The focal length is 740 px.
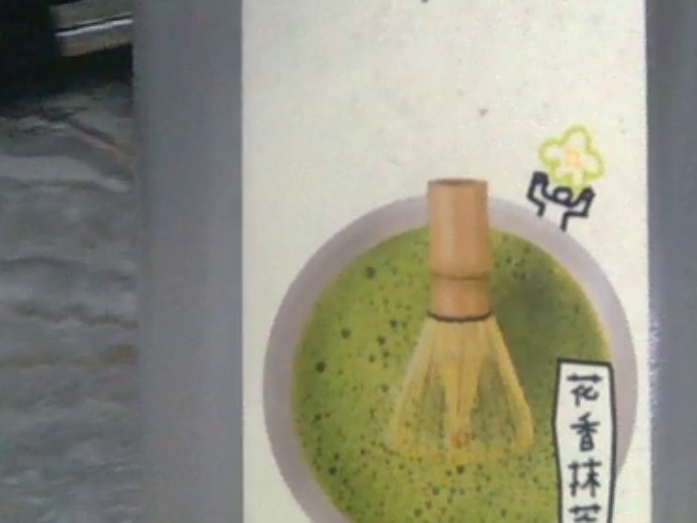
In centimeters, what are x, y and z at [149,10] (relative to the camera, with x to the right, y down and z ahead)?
(-1.7, -2.1, 6.5)

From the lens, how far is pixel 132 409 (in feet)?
0.797

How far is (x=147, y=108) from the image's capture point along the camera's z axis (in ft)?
0.212

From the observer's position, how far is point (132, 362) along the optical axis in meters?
0.250

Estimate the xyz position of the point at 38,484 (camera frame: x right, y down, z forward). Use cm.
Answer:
(-9.4, 6.8, 22.7)

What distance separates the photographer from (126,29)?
0.270m

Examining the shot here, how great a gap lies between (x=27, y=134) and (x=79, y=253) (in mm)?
53

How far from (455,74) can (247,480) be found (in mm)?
35

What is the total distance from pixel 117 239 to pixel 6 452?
3.15 inches

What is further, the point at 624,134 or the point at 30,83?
the point at 30,83

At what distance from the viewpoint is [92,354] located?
0.249 meters

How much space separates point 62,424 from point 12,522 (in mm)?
32

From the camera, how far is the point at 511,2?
0.058 m

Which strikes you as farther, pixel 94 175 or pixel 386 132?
pixel 94 175

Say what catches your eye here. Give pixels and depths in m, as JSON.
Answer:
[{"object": "pale label", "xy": [444, 315], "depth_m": 0.056}]

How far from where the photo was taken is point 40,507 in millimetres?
224

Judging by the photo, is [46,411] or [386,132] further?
[46,411]

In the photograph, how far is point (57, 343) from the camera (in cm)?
24.9
